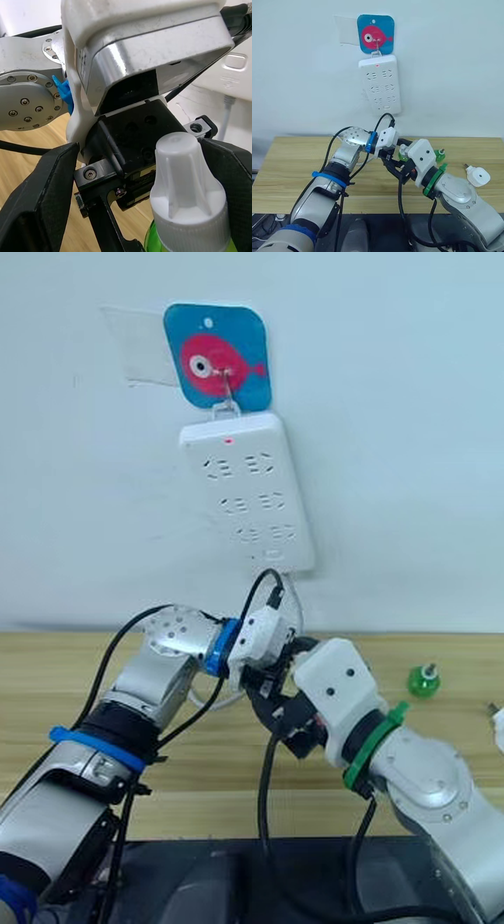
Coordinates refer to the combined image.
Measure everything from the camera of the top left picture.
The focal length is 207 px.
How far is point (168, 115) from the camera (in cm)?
10.9
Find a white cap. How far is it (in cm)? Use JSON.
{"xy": [185, 178], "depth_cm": 6.8}
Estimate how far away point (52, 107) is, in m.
0.15
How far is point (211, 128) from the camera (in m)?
0.12
